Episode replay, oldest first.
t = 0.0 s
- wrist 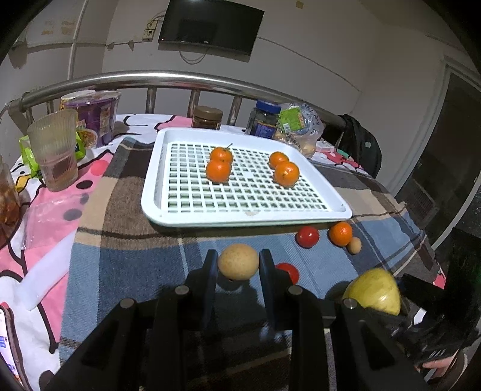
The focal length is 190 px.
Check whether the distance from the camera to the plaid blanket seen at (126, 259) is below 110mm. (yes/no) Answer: no
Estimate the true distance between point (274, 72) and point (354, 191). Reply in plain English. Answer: About 1493mm.
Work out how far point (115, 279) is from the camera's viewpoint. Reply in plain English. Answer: It's roughly 136mm from the lens.
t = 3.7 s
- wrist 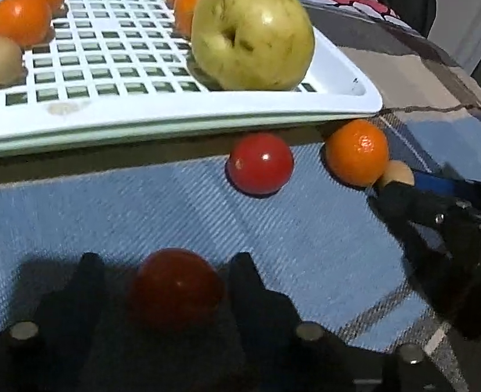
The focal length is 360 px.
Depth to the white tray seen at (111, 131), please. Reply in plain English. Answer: Its depth is about 124mm.
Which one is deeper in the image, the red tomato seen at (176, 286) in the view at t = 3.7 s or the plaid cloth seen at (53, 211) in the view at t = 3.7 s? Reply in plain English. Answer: Looks like the plaid cloth.
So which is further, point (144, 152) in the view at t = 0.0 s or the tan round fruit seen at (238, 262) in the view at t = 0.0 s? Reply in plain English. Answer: The more distant is point (144, 152) in the view at t = 0.0 s.
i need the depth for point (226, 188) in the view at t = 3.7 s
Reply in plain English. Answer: Somewhere near 171mm.
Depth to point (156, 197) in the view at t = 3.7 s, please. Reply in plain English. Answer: Approximately 154mm.
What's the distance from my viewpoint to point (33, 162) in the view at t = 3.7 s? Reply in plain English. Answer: 139mm or so.
